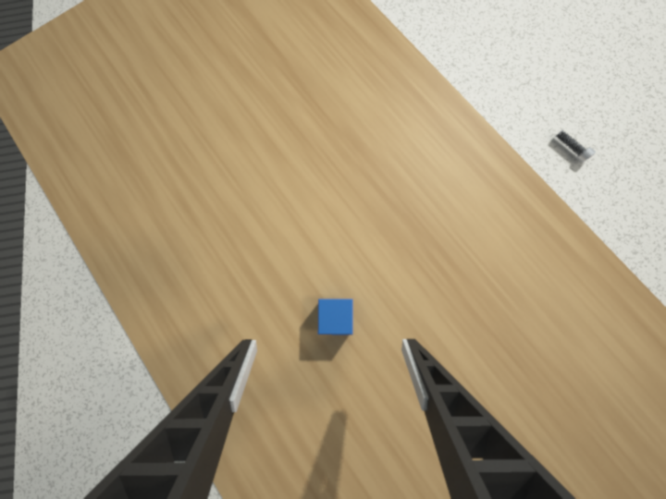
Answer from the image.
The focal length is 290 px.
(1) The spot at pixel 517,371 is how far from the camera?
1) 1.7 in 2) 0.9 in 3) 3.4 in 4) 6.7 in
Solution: 4
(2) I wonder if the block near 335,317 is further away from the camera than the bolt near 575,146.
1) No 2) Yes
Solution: 1
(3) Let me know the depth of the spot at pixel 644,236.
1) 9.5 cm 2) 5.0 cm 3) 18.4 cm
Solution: 3
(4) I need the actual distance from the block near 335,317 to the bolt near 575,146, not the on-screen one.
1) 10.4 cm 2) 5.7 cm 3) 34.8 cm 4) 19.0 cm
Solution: 4
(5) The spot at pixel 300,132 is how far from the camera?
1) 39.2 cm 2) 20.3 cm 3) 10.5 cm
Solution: 2
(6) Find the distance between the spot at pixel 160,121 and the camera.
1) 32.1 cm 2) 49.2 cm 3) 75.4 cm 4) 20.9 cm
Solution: 4
